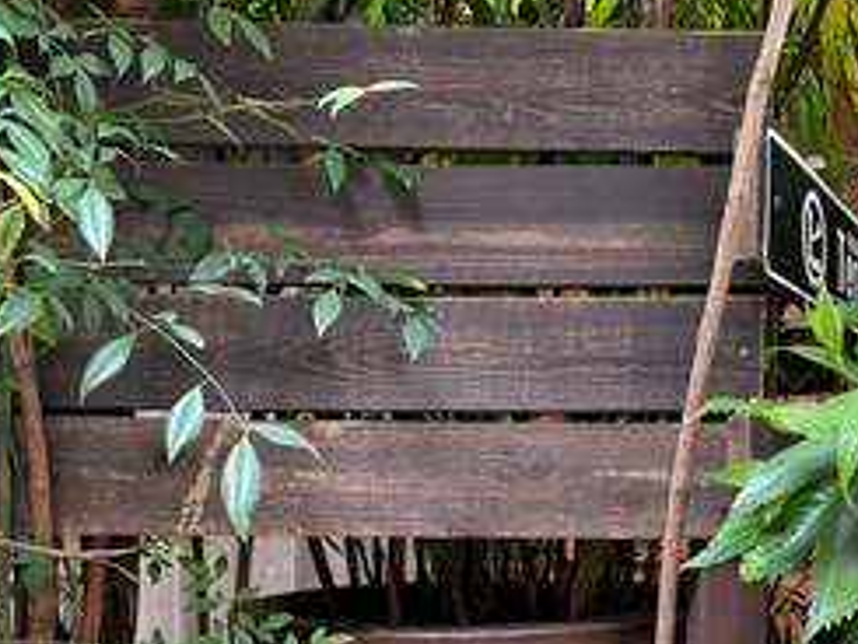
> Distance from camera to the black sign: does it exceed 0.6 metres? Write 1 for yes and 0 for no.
1
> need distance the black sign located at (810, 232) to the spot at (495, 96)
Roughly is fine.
about 0.3 metres
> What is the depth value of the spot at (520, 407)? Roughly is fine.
about 1.5 metres
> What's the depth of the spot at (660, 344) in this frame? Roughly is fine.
about 1.5 metres
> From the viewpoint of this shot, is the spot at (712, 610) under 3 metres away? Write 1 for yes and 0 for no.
1
